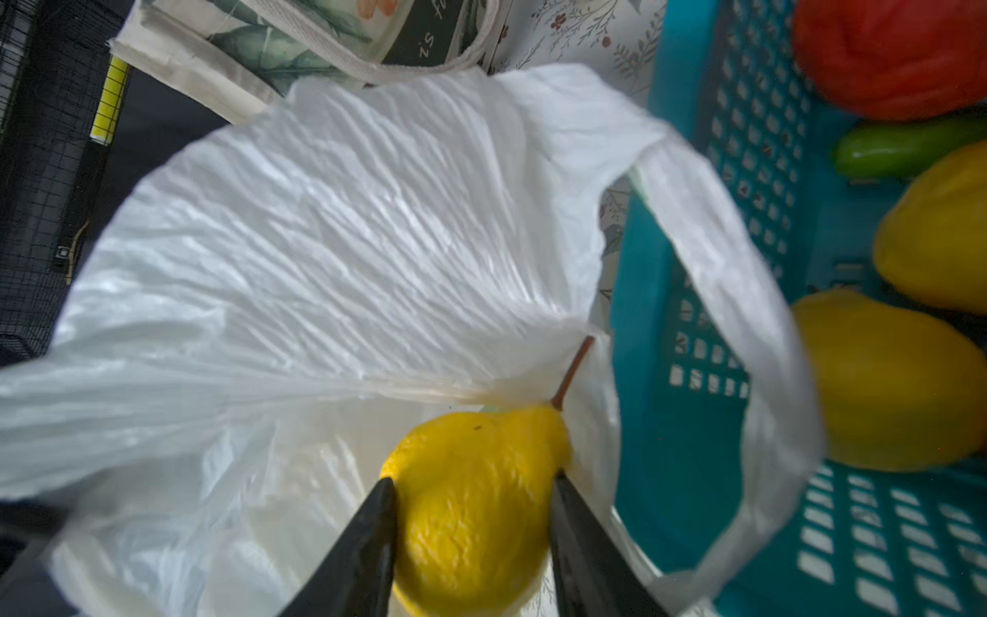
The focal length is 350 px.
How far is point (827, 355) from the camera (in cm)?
11.7
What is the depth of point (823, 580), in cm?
8.6
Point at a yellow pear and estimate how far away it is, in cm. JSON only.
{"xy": [476, 513], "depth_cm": 7.9}
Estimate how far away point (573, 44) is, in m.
0.289
